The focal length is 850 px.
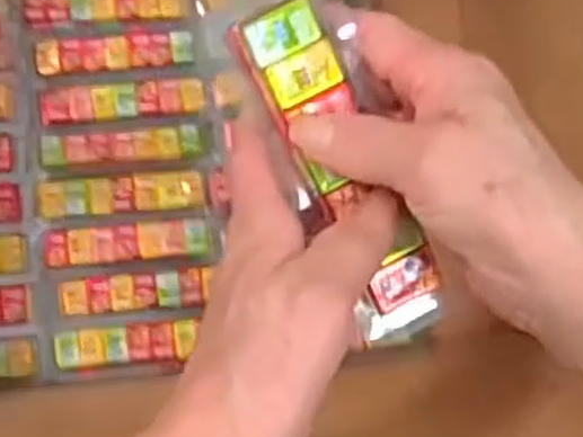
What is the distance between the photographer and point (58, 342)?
1.930 ft

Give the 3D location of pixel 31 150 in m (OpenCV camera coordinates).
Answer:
(-0.196, -0.051, 0.620)

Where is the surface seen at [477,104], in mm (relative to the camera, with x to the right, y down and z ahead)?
(58, -36, 274)

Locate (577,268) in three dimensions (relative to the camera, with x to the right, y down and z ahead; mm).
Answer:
(84, 15, 260)

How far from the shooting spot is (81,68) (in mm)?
635

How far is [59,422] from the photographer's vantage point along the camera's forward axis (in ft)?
1.31

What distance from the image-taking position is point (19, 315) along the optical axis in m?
0.60

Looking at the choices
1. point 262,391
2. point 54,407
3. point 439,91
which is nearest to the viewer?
point 262,391

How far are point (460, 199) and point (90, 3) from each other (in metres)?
0.46

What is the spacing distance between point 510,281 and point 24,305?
420 millimetres

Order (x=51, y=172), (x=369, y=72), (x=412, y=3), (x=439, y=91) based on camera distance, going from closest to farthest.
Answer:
1. (x=439, y=91)
2. (x=369, y=72)
3. (x=51, y=172)
4. (x=412, y=3)

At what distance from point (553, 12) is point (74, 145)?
337 mm

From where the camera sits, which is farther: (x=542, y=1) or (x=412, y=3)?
(x=412, y=3)

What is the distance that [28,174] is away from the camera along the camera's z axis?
2.018 feet

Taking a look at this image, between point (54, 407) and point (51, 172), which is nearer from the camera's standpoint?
point (54, 407)

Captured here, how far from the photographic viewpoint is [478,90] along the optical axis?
0.28 meters

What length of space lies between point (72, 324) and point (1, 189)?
0.11 meters

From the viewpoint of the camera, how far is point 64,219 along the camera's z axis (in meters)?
0.61

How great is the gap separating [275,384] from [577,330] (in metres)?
0.10

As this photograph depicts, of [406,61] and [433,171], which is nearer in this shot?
[433,171]

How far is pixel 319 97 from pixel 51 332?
1.202 feet

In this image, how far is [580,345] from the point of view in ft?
0.91

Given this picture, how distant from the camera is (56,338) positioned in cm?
58.9
